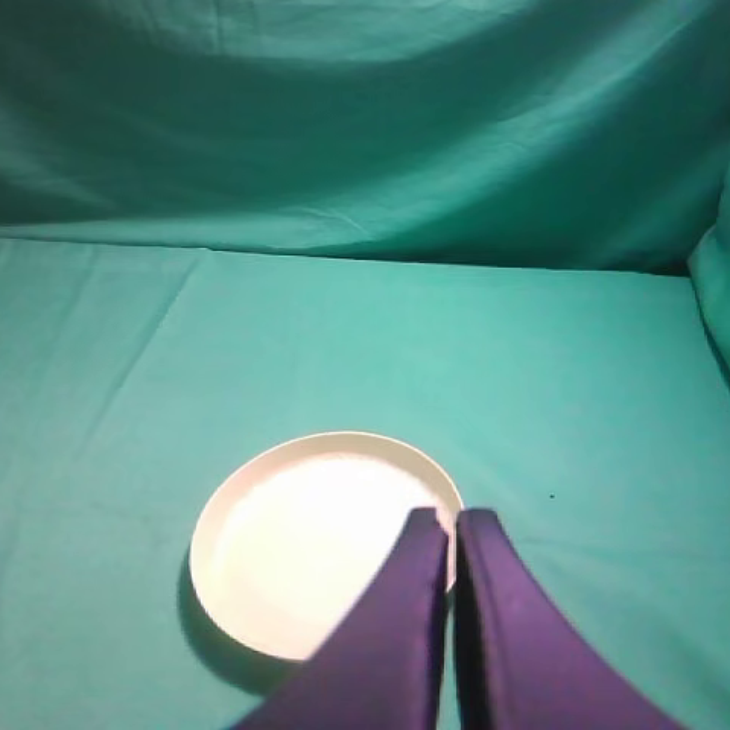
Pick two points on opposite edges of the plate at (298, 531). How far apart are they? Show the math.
Physical size ≈ 18.6 cm
Edge pixels: (198, 597), (448, 475)
Apparent size = √((448 − 198)² + (597 − 475)²) = 278 px
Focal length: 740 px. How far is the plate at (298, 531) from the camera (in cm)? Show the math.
Depth = focal length × physical size / apparent size = 740 × 18.6 / 278 = 49.5 cm
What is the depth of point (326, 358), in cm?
68.4
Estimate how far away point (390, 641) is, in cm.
7.8
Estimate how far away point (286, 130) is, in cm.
76.1
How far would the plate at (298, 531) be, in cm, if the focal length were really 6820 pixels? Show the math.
Depth = focal length × physical size / apparent size = 6820 × 18.6 / 278 = 456.3 cm
